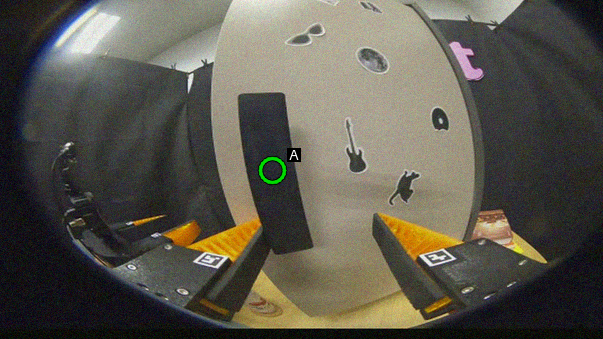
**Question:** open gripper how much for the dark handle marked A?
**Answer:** 3.1 cm

